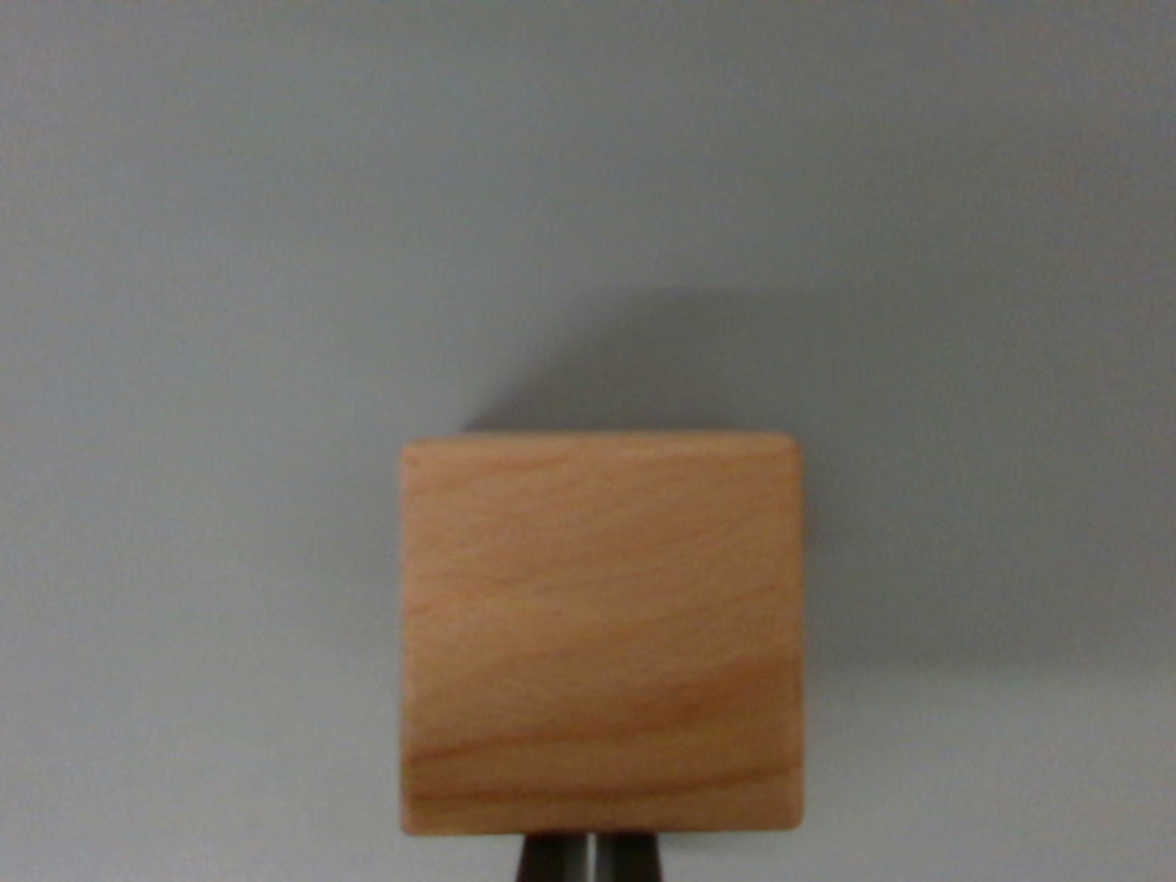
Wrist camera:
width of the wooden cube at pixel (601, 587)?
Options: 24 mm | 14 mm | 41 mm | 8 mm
41 mm
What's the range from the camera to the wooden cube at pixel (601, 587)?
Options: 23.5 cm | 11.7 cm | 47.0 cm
11.7 cm
